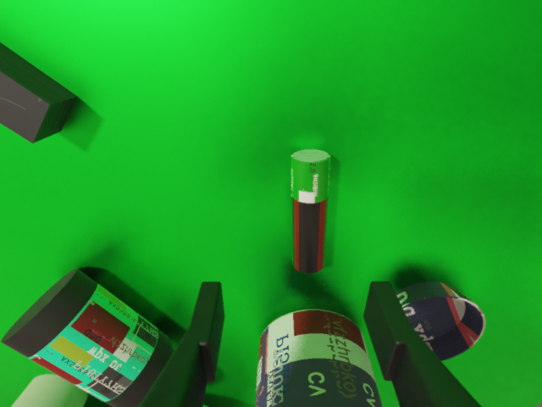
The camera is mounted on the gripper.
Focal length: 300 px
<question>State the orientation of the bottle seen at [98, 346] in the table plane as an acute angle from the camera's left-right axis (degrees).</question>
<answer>53 deg</answer>
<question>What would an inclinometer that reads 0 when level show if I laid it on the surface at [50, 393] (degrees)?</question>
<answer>87 deg</answer>
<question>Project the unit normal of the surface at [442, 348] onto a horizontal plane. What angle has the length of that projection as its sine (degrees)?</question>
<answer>75 deg</answer>
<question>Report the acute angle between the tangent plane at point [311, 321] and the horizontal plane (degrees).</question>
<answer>90 deg</answer>
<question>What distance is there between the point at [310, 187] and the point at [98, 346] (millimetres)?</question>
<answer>145 mm</answer>
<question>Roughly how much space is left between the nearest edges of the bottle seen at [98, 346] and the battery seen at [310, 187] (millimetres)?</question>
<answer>102 mm</answer>
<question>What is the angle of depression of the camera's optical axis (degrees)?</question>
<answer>61 deg</answer>
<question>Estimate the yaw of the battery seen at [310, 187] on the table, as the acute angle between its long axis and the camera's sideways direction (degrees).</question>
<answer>88 deg</answer>
